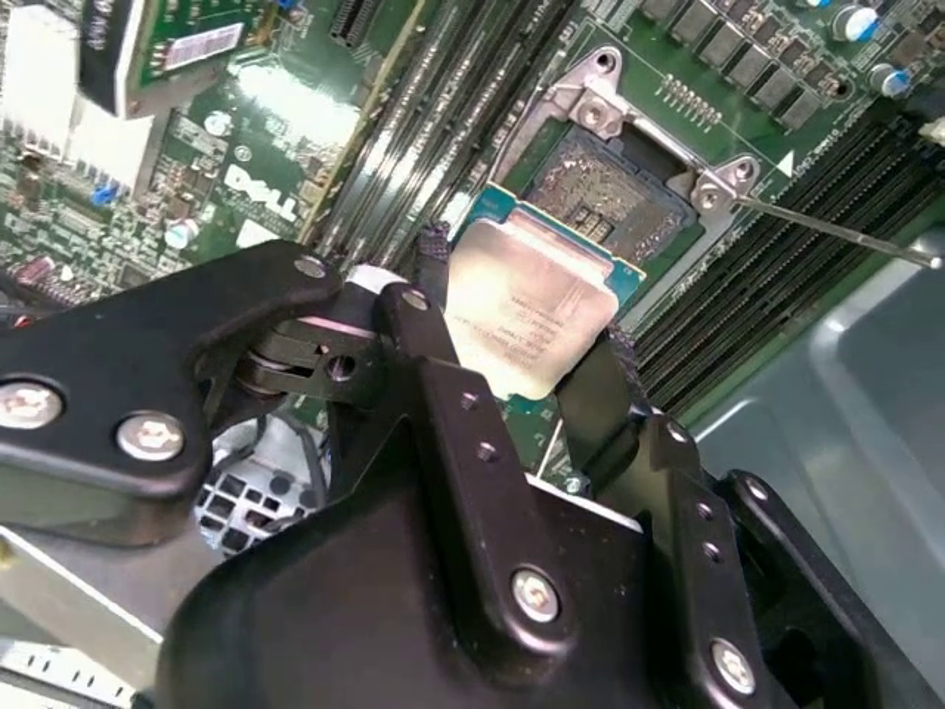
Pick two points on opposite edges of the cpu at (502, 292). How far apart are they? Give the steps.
Actual size ≈ 4.2 cm
Edge pixels: (450, 261), (591, 346)
Apparent size = √((591 - 450)² + (346 - 261)²) = 165 px
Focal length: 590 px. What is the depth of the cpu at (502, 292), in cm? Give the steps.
Depth = focal length × actual size / apparent size = 590 × 4.2 / 165 = 15.0 cm
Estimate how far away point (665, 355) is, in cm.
22.5
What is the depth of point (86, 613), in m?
0.057
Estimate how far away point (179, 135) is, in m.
0.194
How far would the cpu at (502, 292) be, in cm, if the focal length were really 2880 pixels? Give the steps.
Depth = focal length × actual size / apparent size = 2880 × 4.2 / 165 = 73.3 cm
